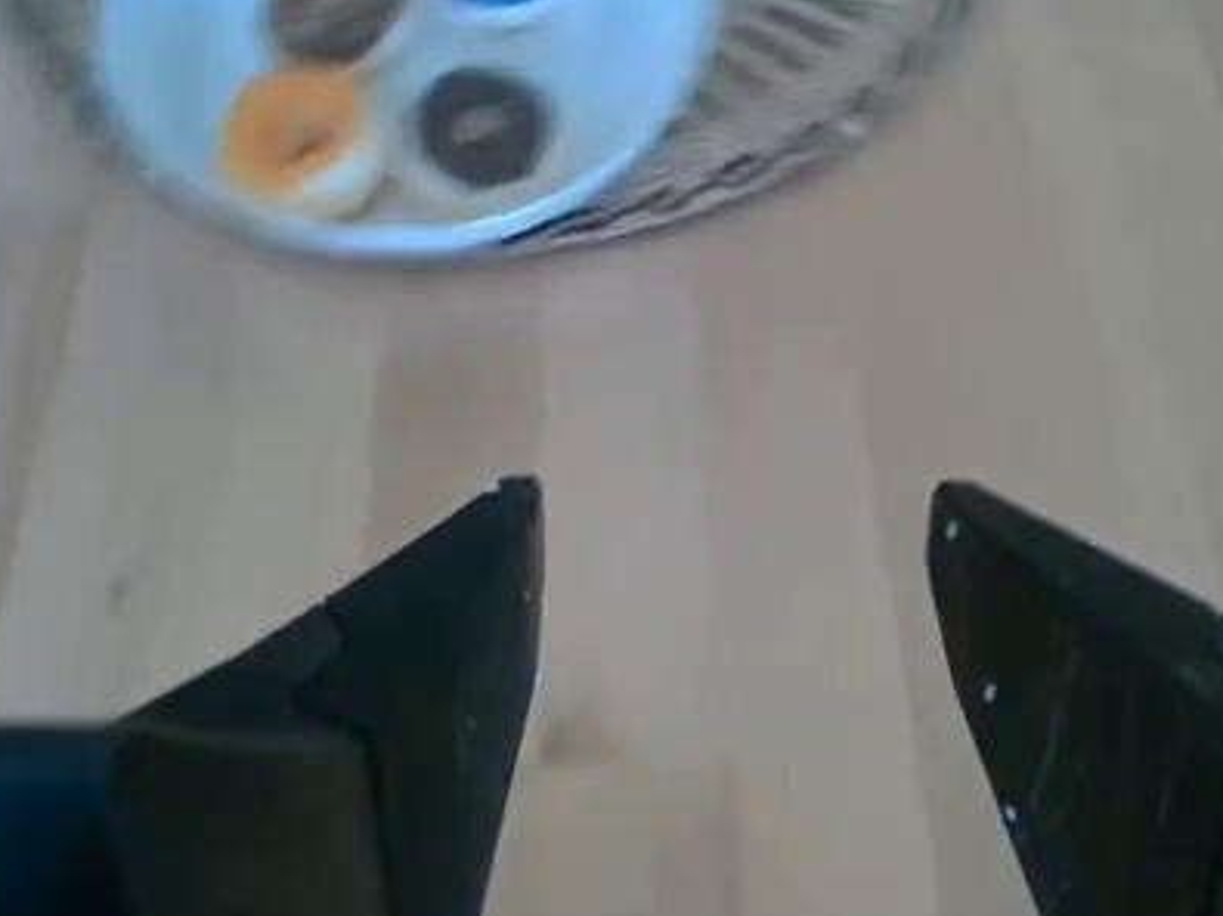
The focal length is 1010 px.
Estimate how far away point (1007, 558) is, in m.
0.088
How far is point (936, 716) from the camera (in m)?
0.257
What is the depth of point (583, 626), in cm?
26.6
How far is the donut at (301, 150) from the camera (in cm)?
29.8
